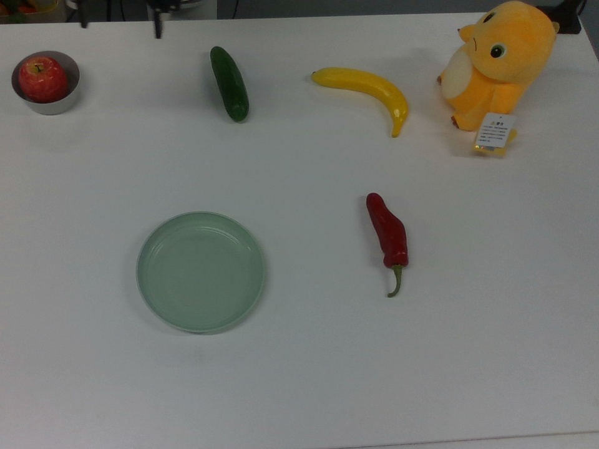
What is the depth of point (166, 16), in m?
0.668
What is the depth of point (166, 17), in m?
0.668
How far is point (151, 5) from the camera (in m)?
0.642
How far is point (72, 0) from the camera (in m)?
0.653
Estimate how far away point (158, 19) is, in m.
0.660
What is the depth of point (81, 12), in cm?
66.7
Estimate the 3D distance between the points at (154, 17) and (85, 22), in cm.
9.1
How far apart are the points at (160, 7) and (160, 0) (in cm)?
1.1
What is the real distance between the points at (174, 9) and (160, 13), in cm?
1.9
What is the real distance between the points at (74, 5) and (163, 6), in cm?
11.0
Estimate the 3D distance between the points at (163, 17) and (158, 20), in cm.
0.8
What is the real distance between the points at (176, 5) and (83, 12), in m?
0.121
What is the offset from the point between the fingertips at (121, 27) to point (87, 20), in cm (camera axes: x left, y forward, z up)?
4.2, -0.1, 0.8
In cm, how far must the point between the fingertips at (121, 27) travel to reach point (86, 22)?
4.4
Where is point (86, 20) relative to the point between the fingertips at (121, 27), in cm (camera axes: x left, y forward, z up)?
4.3, -0.5, 0.8
